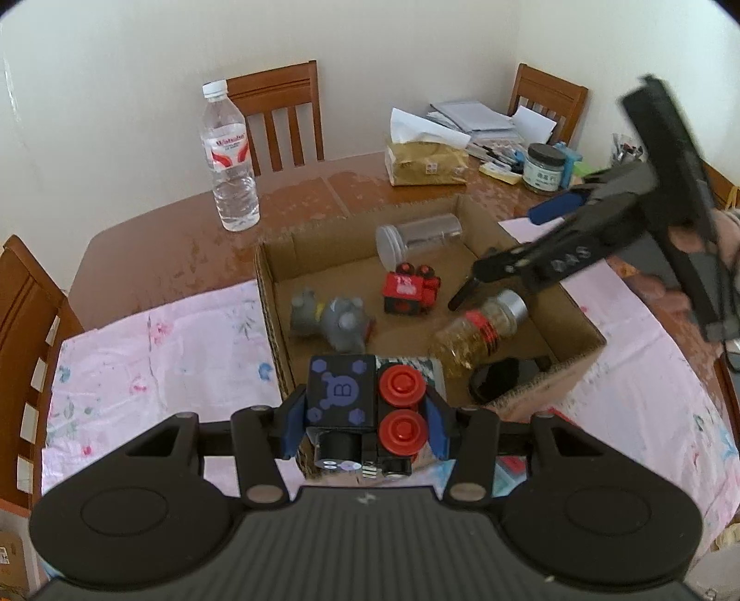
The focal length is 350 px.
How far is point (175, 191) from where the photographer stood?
3.553ft

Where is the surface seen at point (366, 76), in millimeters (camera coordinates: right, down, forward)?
(3, -857, 1051)

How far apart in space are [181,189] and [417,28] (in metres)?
1.070

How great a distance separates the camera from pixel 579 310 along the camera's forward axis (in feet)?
0.833

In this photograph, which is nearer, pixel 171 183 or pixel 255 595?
pixel 255 595

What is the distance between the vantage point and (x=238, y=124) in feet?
1.231

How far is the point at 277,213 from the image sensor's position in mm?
498

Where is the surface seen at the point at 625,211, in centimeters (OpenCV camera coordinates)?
(13.0, -4.9, 13.1)

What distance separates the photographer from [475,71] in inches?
45.37

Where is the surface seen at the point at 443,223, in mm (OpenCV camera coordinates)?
(85, -96, 363)

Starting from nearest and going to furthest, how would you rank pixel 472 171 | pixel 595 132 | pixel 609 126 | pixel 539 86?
pixel 472 171 → pixel 609 126 → pixel 595 132 → pixel 539 86

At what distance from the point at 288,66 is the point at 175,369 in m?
1.044

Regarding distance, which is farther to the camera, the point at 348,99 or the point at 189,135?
the point at 348,99

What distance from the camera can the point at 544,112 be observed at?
110.1 centimetres

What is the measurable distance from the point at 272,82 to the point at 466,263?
96.6 cm

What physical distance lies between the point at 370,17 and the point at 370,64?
0.193 m

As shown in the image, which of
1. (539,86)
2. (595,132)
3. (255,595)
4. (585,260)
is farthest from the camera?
(539,86)

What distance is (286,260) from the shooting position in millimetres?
360

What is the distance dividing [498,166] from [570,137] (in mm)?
842

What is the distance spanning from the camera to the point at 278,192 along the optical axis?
542mm

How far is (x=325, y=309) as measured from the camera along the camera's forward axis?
290mm

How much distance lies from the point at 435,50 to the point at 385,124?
385 mm

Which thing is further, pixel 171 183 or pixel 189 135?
pixel 171 183
